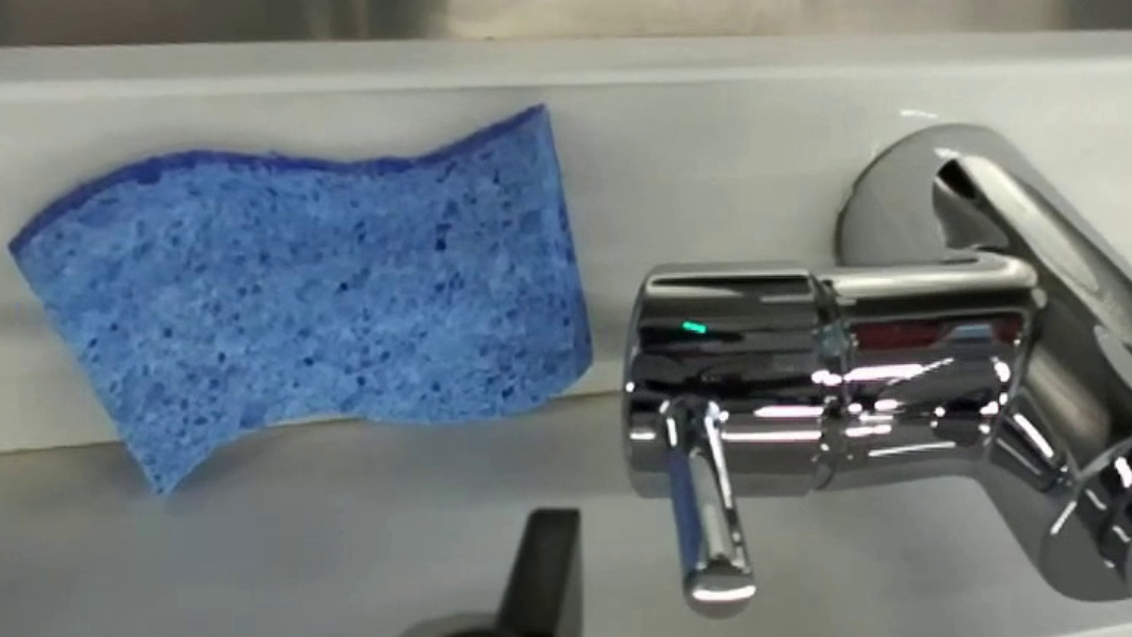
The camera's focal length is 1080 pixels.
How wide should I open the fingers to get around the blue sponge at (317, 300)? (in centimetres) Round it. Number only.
6
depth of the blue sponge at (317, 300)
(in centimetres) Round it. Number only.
23
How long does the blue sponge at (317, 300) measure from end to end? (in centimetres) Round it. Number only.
10
